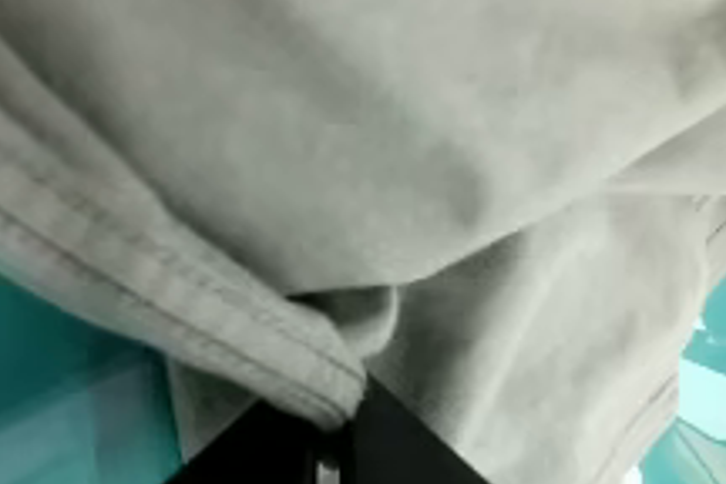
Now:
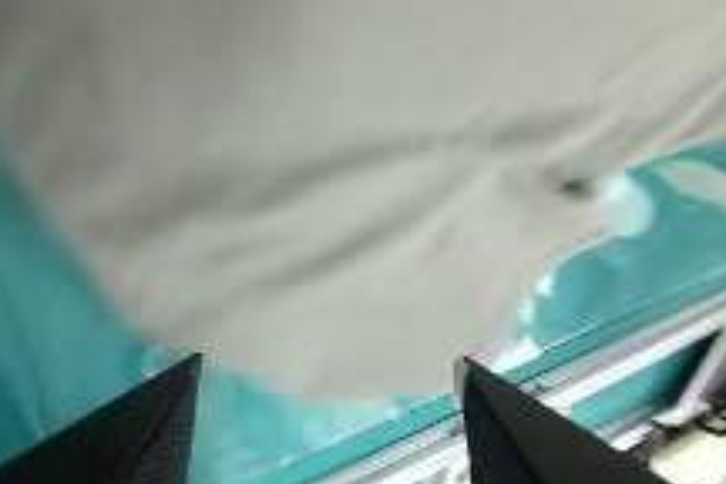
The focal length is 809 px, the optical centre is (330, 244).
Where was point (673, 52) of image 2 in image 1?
out of view
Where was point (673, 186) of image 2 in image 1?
out of view
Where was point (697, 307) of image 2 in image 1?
out of view
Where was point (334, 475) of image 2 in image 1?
out of view
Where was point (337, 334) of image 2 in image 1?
out of view
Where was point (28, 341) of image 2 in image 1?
out of view
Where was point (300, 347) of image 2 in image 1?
out of view
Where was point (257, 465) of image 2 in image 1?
out of view
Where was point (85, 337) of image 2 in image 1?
out of view
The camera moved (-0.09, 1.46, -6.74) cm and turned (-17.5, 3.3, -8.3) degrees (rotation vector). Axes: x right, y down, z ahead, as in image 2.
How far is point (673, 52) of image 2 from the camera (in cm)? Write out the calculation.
In image 1: out of view, so can't triangulate
Depth ≈ 38.0 cm
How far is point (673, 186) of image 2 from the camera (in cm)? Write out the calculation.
In image 1: out of view, so can't triangulate
Depth ≈ 47.2 cm
